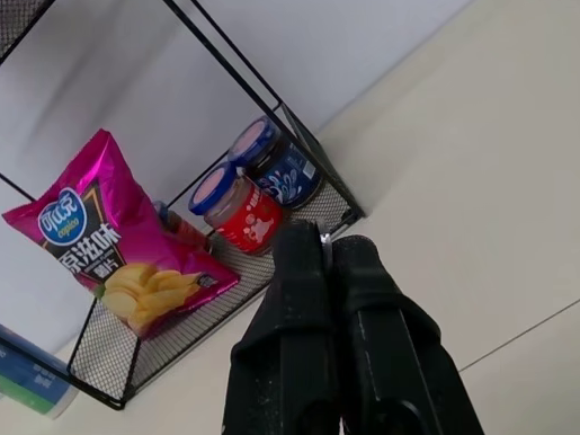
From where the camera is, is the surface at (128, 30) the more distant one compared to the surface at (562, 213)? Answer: Yes
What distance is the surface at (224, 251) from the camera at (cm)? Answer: 49.3 cm
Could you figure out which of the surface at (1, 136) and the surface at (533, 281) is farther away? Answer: The surface at (1, 136)
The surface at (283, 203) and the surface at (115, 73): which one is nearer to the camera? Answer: The surface at (283, 203)
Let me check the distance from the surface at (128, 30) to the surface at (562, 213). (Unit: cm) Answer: 45.0 cm
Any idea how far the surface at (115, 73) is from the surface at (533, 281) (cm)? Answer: 46.8 cm
